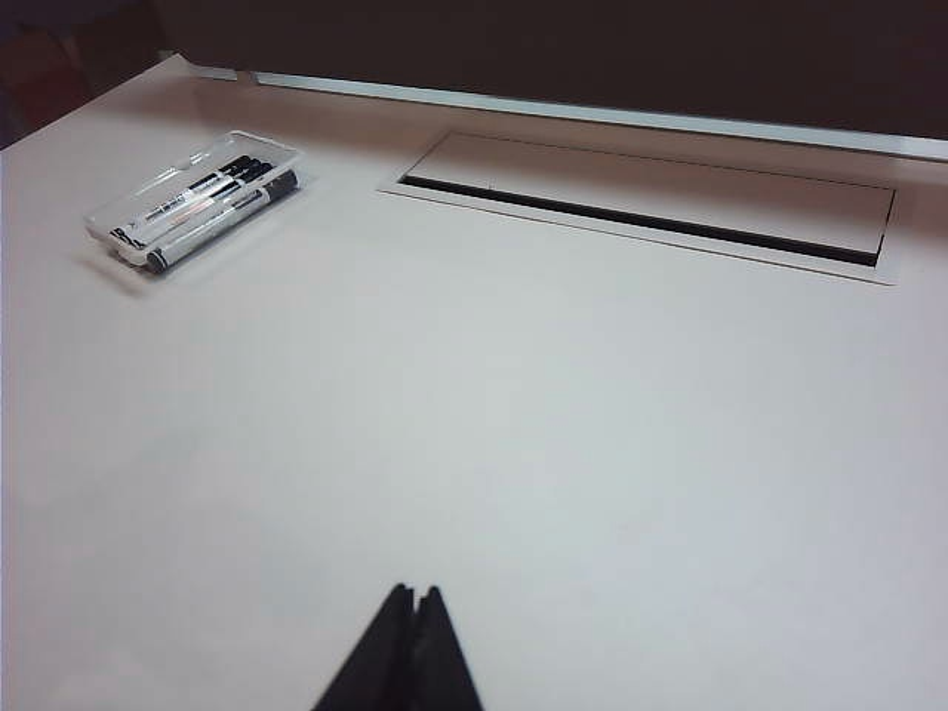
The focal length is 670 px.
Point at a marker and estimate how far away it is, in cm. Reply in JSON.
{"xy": [185, 243], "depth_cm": 53.6}
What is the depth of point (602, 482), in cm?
33.9
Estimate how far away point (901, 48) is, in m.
0.44
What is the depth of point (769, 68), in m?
0.49
